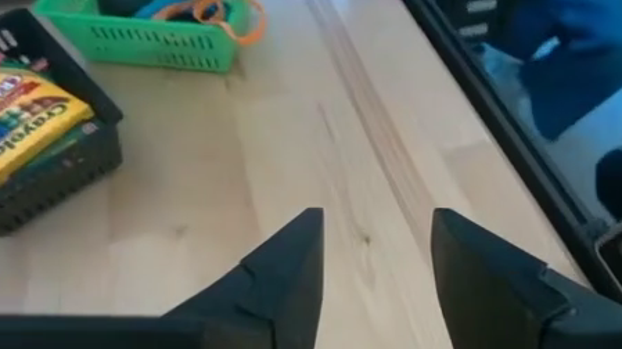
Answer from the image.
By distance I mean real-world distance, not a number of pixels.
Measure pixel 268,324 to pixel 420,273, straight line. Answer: 9 inches
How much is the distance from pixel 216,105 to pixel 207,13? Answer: 3 inches
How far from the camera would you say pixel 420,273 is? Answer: 11 inches
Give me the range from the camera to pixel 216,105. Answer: 14 inches
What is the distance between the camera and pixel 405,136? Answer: 13 inches
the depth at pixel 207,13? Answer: 14 inches
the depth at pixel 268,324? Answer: 2 inches
